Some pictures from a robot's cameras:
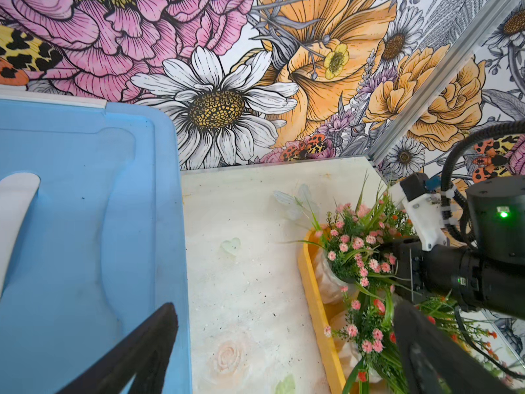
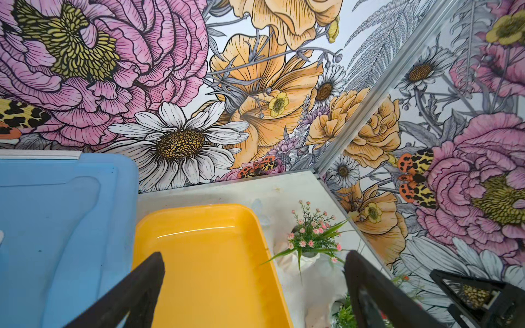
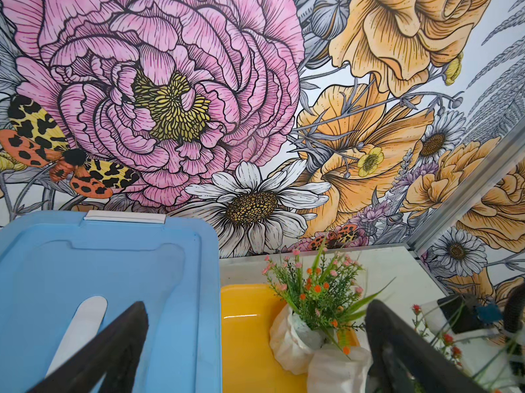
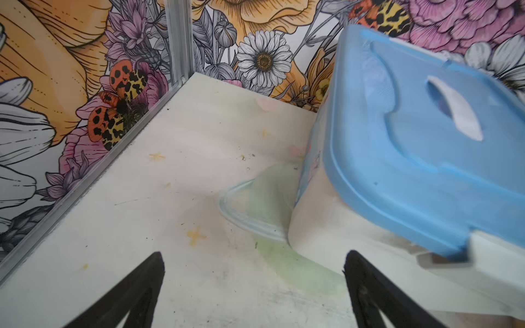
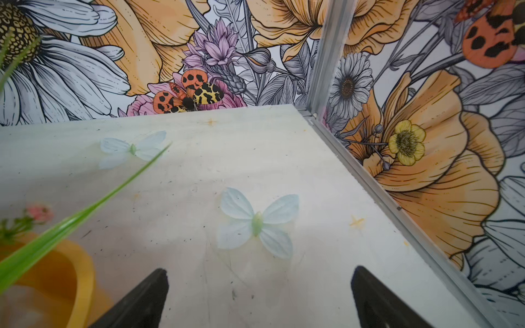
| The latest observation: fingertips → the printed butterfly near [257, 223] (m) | 0.127 |
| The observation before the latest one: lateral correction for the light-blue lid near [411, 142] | right |
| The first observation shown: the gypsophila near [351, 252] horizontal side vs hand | right |
